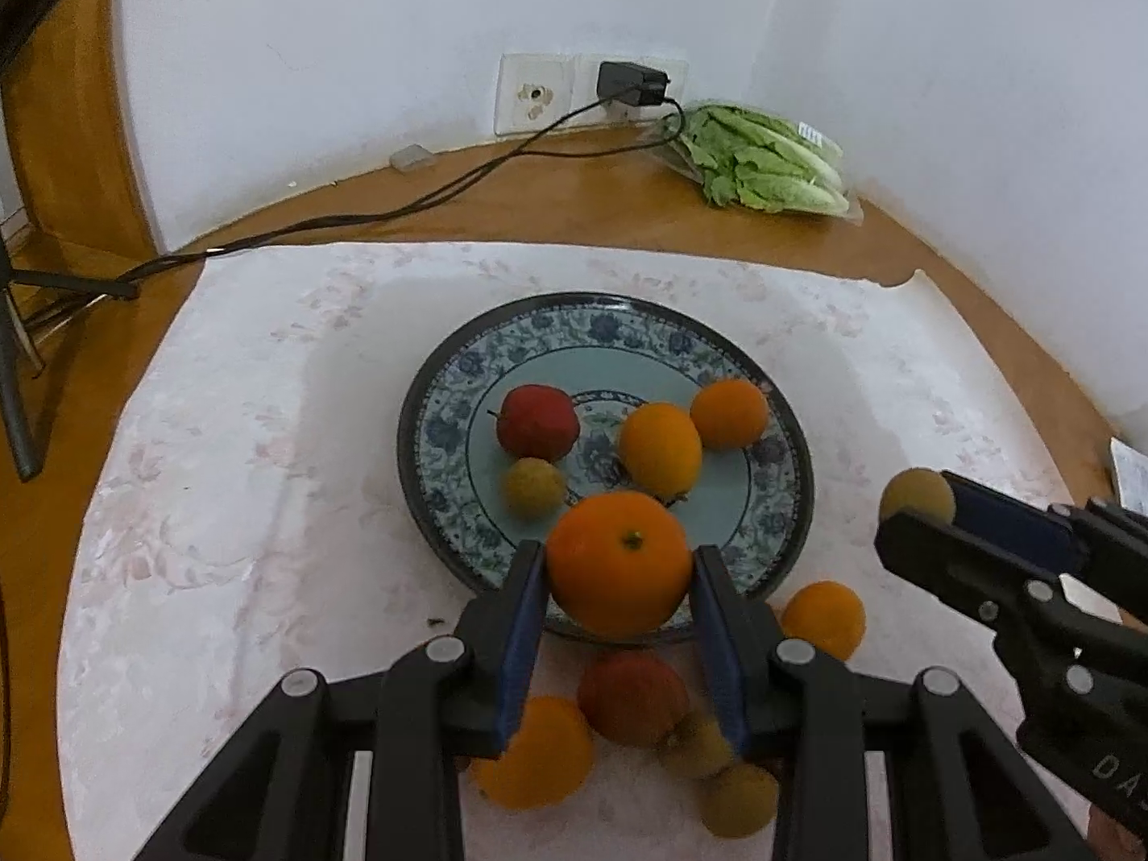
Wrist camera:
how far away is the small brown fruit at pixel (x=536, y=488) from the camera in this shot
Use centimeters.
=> 16.9 centimeters
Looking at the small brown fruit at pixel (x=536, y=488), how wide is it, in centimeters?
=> 2.2 centimeters
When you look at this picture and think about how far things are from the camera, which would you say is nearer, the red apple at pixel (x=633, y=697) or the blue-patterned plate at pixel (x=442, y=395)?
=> the red apple
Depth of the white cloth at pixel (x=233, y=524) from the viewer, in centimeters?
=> 15.3 centimeters
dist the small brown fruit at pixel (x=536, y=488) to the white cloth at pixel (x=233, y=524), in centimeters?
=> 12.9 centimeters
